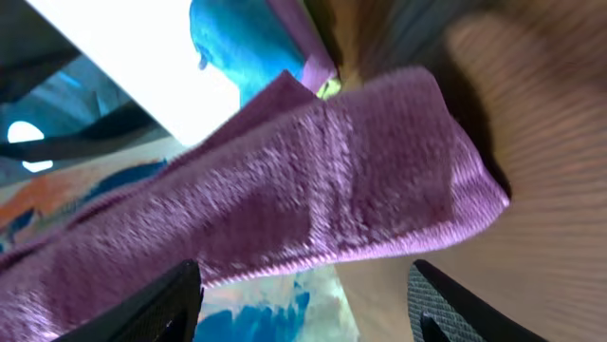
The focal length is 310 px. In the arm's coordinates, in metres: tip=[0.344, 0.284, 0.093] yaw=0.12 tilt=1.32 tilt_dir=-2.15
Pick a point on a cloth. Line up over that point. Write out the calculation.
Cloth: at (346, 179)
Going straight down, the gripper lands at: (574, 170)
Gap right in the picture ≈ -0.030 m
Gap up in the picture ≈ -0.023 m
Picture right, in the arm's axes = (cos(yaw), sin(yaw)) = (cos(0.12), sin(0.12)) = (0.993, 0.120)
Picture up, in the arm's axes = (-sin(yaw), cos(yaw)) = (-0.120, 0.993)
Move = gap right * picture right + gap up * picture up = -0.030 * (0.993, 0.120) + (-0.023) * (-0.120, 0.993) = (-0.027, -0.026) m
New position = tip + move = (0.344, 0.284) + (-0.027, -0.026) = (0.317, 0.258) m
Distance to move = sqrt((-0.027)^2 + (-0.026)^2) = 0.037 m
Lined up before moving (within 0.02 m)? 0.037 >= 0.02, so no
